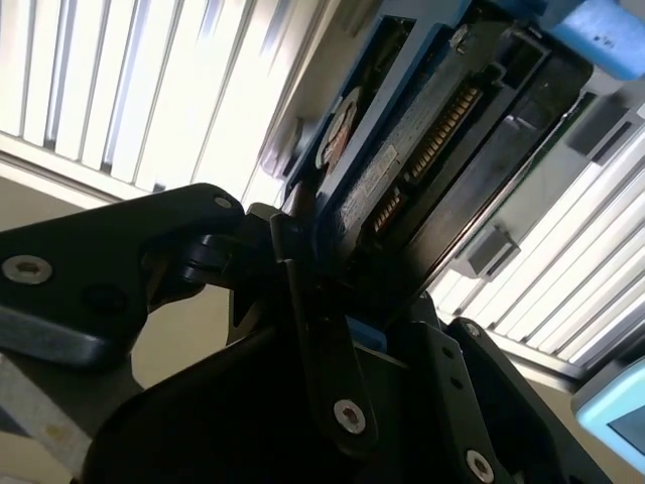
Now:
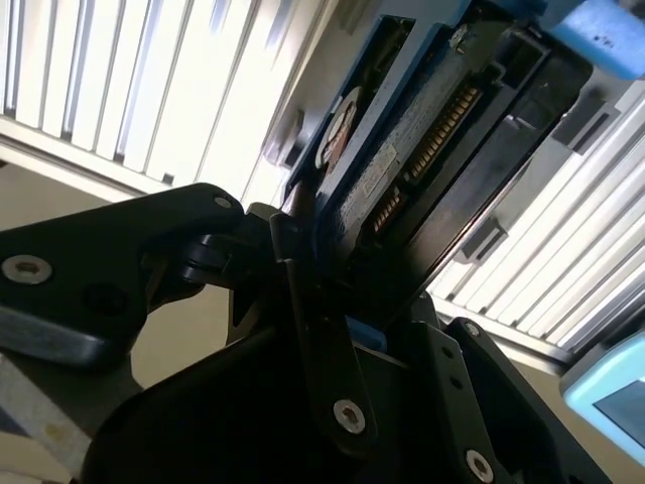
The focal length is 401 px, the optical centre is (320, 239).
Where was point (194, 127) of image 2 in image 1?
[185, 135]
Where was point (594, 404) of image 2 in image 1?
[608, 424]
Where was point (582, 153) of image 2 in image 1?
[601, 164]
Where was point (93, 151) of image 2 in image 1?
[78, 161]
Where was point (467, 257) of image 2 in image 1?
[476, 272]
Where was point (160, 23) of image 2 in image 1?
[148, 25]
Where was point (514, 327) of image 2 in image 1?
[524, 343]
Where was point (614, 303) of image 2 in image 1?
[629, 318]
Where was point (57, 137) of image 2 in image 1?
[40, 146]
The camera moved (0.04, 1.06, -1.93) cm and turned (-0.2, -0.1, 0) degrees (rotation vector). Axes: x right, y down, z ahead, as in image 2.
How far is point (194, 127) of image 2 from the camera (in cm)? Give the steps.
Same point in image 1: (185, 135)
Lens distortion: small
Corrected for the turn = (185, 135) rotated by (0.2, 0.1, 0) degrees = (186, 134)
Shift in x = 186 - 194 = -8 px, too small to triangulate
Depth by eye ≈ 30.3 cm
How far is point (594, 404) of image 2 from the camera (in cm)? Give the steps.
Same point in image 1: (608, 424)
Lens distortion: small
Corrected for the turn = (608, 424) rotated by (0.2, 0.1, 0) degrees = (609, 423)
Shift in y = 423 - 404 = 19 px
Pixels from centre = 423 - 239 = 184 px
Depth = (focal length · move down - pixels from centre · move ahead) / shift = (401 · 1.06 - 184 · (-1.93)) / 19 = (425.06 - (-355.12)) / 19 = 780.18 / 19 = 41.1 cm
